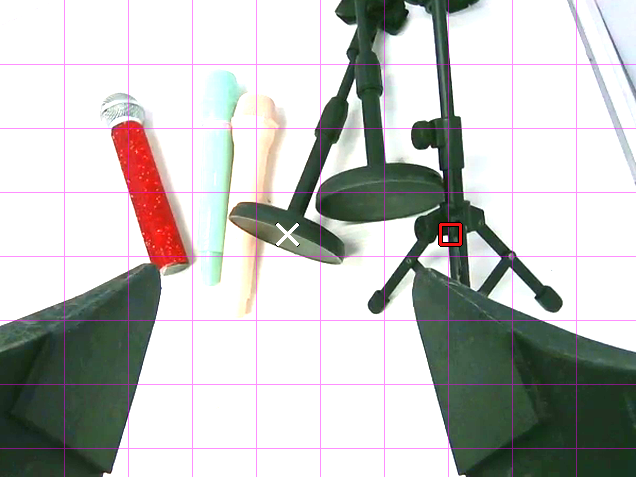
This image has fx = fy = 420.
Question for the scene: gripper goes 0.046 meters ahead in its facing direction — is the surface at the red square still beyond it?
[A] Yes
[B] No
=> A
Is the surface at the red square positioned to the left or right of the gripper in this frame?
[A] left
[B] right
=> B
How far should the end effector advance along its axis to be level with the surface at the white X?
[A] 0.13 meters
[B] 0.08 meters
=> A
